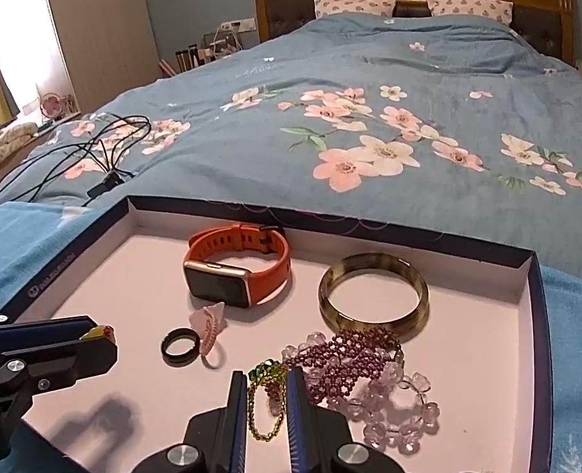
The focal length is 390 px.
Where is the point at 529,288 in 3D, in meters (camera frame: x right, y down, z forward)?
(0.133, 0.024, 0.184)

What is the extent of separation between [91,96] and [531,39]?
2589mm

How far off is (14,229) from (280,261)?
1.087ft

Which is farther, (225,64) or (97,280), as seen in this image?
(225,64)

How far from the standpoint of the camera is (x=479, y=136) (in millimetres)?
657

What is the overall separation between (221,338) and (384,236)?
0.364ft

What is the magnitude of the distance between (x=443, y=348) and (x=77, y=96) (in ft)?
8.50

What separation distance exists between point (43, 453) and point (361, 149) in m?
0.48

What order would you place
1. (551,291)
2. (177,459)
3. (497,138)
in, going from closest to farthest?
(177,459)
(551,291)
(497,138)

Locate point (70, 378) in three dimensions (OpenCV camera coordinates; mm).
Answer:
(-89, 55, 128)

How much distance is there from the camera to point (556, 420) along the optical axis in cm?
13.5

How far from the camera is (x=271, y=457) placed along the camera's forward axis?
0.14 meters

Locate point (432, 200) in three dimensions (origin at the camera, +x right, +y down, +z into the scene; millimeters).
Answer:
(161, -44, 418)

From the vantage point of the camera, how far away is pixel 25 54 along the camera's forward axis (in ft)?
6.27

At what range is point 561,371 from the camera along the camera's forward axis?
0.504 ft

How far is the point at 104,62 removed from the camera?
2210 millimetres

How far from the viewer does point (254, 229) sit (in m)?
0.25

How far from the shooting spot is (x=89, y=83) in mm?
2152

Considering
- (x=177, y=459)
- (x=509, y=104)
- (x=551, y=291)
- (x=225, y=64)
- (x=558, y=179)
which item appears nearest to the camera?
(x=177, y=459)

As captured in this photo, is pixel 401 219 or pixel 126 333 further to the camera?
pixel 401 219

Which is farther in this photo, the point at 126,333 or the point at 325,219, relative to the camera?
the point at 325,219

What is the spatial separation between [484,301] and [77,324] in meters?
0.22

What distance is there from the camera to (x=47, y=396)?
0.568 feet
